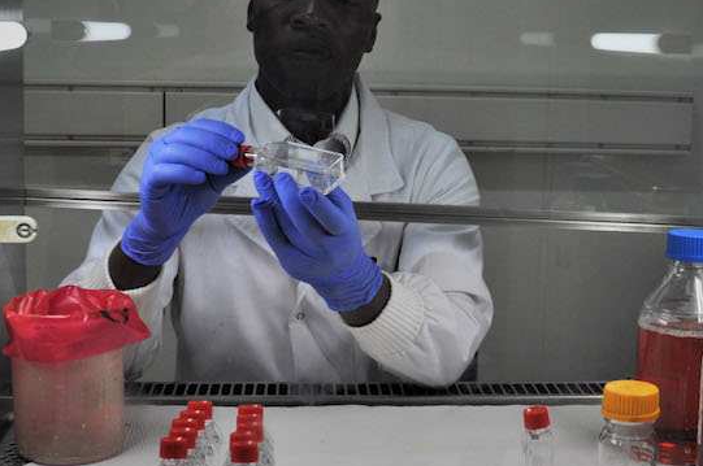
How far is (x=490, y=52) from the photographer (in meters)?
1.57

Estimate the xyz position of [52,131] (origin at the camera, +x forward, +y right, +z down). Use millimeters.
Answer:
(1591, -443, -150)

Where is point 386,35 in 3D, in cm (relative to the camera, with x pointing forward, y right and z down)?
(156, 5, -29)

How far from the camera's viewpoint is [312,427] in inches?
58.4

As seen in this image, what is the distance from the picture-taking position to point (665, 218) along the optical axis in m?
1.68

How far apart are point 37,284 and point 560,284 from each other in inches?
34.4

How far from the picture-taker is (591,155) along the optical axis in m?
1.62

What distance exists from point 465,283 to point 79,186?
0.64 metres

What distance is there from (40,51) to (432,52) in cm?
57

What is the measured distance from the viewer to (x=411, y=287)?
171 cm

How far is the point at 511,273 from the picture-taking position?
1.81 meters

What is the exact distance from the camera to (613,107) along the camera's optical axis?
63.8 inches

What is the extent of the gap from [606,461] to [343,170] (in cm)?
54

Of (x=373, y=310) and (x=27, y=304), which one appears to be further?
(x=373, y=310)

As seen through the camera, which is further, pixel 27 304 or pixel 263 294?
pixel 263 294

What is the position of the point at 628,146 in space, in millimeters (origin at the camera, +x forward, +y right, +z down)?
(1642, 428, -135)

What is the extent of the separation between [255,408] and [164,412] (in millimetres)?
369

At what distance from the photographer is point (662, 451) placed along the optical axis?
1408 millimetres

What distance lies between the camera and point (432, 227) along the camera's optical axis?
69.1 inches

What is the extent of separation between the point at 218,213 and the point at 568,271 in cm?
62
